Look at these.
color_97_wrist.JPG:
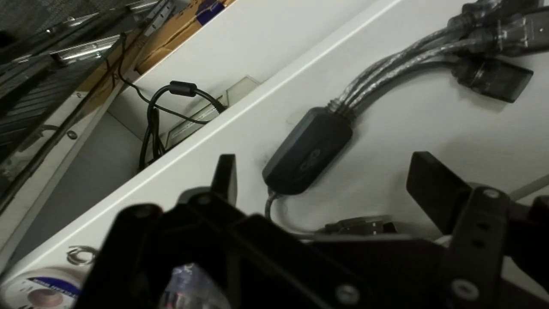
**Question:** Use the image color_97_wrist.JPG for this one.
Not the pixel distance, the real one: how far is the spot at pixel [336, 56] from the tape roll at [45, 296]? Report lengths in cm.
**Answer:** 24cm

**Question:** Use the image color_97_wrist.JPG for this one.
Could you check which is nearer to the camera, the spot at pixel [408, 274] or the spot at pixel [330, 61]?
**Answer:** The spot at pixel [408, 274]

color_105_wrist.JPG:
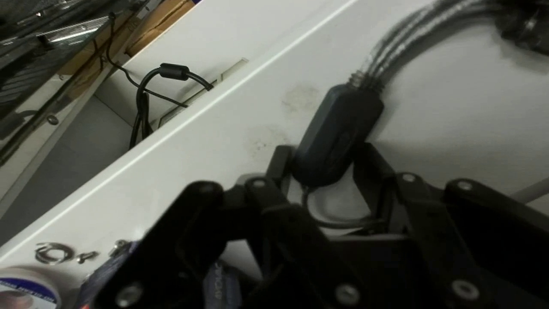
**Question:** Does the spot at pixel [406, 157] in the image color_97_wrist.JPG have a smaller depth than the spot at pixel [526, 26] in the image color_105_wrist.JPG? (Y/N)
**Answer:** N

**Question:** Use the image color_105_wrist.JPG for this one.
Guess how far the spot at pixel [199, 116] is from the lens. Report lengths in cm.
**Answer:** 16cm

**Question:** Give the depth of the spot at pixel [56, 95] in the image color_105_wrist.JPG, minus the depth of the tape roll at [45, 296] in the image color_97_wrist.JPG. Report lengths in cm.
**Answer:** 12cm

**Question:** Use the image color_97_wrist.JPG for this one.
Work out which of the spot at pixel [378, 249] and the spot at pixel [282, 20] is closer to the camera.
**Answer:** The spot at pixel [378, 249]

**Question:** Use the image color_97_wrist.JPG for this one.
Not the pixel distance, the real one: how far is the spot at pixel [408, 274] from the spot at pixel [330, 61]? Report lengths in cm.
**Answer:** 12cm

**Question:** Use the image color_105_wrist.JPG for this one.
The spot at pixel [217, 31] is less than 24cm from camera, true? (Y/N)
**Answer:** N

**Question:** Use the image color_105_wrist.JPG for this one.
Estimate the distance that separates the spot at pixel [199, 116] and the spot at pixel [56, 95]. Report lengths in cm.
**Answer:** 26cm

